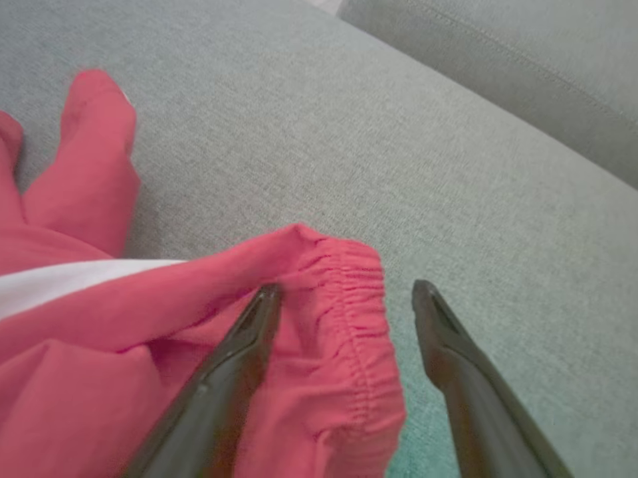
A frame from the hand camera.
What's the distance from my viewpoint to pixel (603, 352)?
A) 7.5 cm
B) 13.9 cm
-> B
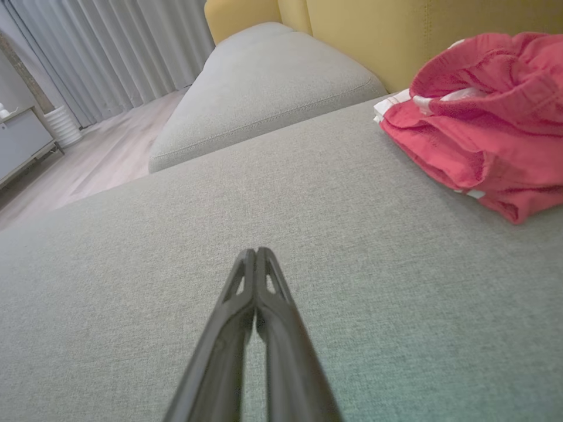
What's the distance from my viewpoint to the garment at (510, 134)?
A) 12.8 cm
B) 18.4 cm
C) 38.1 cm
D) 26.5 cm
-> B
